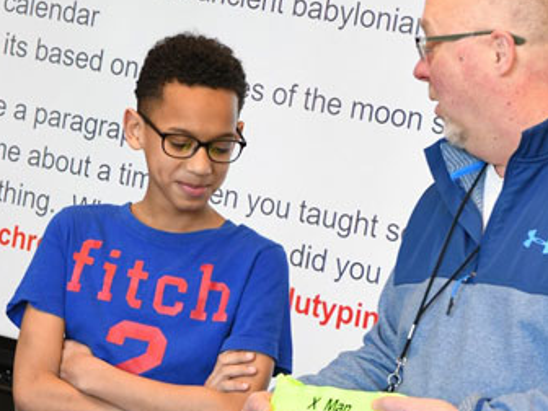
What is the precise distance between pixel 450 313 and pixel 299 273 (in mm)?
1238

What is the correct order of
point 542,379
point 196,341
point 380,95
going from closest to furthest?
1. point 542,379
2. point 196,341
3. point 380,95

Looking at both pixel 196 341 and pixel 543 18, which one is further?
pixel 196 341

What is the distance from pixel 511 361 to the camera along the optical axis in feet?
5.87

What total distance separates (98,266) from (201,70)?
0.36 m

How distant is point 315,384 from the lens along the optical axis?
2076mm

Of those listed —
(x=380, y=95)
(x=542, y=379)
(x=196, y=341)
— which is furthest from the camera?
(x=380, y=95)

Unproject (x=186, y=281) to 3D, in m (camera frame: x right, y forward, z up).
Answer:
(-0.14, 2.25, -0.12)

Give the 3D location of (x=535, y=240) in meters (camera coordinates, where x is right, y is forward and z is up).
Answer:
(0.33, 1.80, -0.04)

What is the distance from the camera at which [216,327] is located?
7.34 ft

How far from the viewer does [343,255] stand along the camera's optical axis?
307 cm

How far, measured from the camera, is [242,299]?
2.26 meters

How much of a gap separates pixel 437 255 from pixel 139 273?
1.76 ft

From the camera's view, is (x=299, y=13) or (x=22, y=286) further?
(x=299, y=13)

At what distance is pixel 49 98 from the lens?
3.30 metres

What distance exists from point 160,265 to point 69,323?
18cm

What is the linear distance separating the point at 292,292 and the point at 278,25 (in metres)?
0.60

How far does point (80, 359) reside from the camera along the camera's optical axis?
2.22m

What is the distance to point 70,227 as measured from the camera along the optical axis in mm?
2312

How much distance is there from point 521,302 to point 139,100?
810 millimetres

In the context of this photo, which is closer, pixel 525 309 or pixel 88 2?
pixel 525 309

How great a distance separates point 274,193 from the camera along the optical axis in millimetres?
3121

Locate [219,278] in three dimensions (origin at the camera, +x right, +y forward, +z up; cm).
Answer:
(-9, 225, -12)
